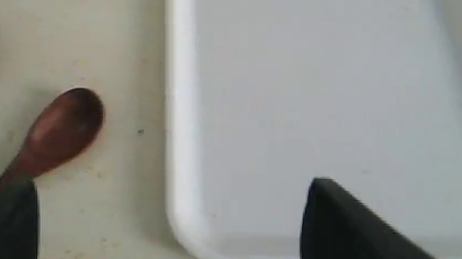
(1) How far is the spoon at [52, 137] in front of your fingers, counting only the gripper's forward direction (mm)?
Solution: About 190 mm, forward only.
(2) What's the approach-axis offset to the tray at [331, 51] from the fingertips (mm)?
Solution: About 223 mm.
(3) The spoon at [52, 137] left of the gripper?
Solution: yes
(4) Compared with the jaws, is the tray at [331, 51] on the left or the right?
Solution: That's right.
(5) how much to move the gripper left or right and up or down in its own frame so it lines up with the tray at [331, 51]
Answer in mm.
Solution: To center the tray at [331, 51] on the tool axis, the gripper moves 102 mm right and 35 mm down.
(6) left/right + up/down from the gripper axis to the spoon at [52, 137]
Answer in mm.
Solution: Move the gripper 72 mm left and 78 mm down.
